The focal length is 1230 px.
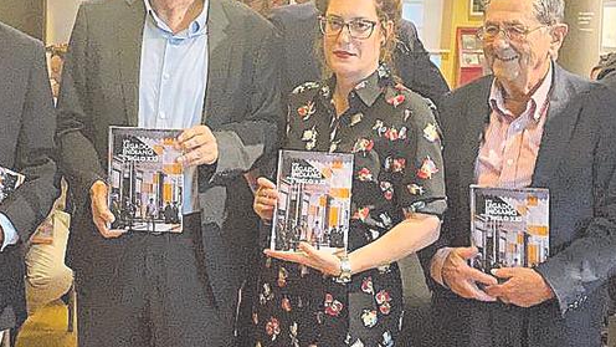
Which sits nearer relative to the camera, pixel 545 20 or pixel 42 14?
pixel 545 20

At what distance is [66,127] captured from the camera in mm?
3267

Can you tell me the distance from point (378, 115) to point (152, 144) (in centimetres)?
56

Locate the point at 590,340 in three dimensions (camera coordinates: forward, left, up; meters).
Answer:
(3.19, -0.71, -0.42)

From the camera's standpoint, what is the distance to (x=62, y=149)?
10.6 ft

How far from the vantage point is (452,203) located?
325 cm

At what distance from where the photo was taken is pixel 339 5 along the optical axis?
305 centimetres

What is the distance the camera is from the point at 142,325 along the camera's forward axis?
3.22m

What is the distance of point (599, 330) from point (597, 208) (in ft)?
1.04

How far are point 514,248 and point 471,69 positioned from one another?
10.7 meters

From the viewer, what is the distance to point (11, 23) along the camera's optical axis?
12017 millimetres

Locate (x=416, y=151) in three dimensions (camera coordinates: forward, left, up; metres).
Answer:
(3.06, -0.26, 0.05)

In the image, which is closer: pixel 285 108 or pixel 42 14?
pixel 285 108

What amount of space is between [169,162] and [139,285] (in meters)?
0.37

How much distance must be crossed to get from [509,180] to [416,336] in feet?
3.70

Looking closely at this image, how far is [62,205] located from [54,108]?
3.13 metres

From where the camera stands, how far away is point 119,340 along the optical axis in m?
3.20

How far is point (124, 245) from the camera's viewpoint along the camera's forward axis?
10.4ft

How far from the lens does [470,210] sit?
3180 millimetres

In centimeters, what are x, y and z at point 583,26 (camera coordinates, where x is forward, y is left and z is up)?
(1252, -271, 145)

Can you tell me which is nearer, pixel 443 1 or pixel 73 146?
pixel 73 146
